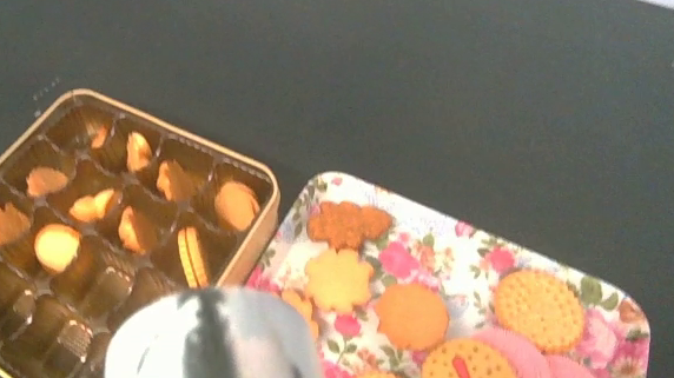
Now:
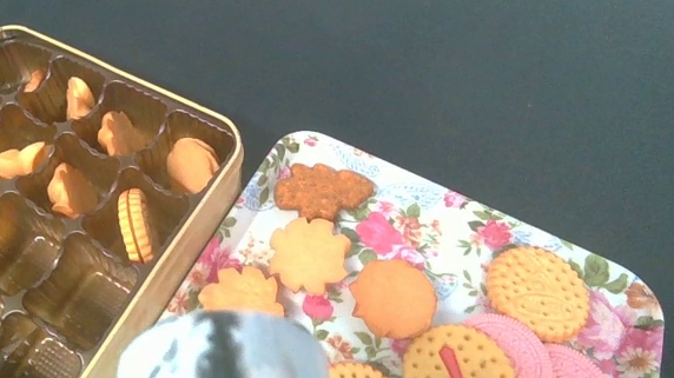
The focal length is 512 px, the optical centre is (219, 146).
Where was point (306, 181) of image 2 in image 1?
[334, 217]
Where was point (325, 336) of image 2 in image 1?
[354, 349]
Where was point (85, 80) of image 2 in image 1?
[144, 136]
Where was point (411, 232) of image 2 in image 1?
[427, 259]
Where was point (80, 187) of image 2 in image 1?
[145, 227]
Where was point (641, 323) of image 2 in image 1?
[631, 336]
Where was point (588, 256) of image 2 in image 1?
[583, 278]
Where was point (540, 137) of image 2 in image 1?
[542, 171]
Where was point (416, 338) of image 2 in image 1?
[432, 350]
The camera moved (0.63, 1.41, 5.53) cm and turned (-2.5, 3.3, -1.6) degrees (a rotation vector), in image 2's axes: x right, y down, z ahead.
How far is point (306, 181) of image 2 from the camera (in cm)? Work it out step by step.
In image 1: (334, 217)
Lens distortion: small
With the camera's turn undone = (334, 217) rotated by (2.5, -3.3, 1.6) degrees = (301, 196)
Parallax in y = 196 - 181 = 15 px
Pixels from centre = 196 - 146 = 50 px
Depth = (focal length * move down - pixels from centre * move ahead) / parallax = (512 * 1.41 - 50 * 5.53) / 15 = (721.92 - 276.5) / 15 = 445.42 / 15 = 29.7 cm
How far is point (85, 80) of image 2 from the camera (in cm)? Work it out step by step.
In image 1: (144, 136)
Lens distortion: small
With the camera's turn undone = (144, 136) rotated by (2.5, -3.3, 1.6) degrees = (114, 111)
Parallax in y = 111 - 80 = 31 px
Pixels from centre = 111 - 146 = -35 px
Depth = (focal length * move down - pixels from centre * move ahead) / parallax = (512 * 1.41 - (-35) * 5.53) / 31 = (721.92 - (-193.55)) / 31 = 915.47 / 31 = 29.5 cm
